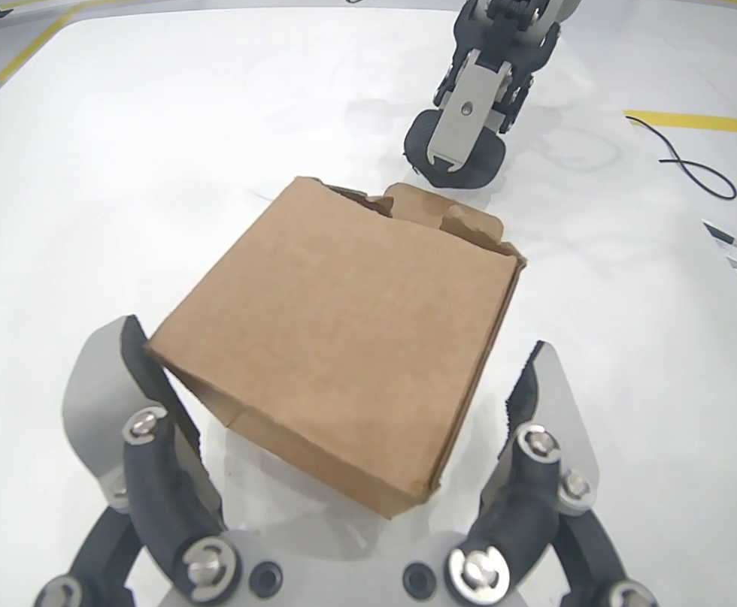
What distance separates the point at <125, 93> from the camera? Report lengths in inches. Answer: 12.5
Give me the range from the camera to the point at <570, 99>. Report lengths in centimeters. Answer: 33.9
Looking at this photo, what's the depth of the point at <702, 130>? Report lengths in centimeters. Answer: 139.5
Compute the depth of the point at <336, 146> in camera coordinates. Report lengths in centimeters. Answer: 28.1
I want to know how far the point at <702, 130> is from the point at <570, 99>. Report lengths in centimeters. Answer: 160.0
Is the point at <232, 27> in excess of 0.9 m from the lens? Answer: No
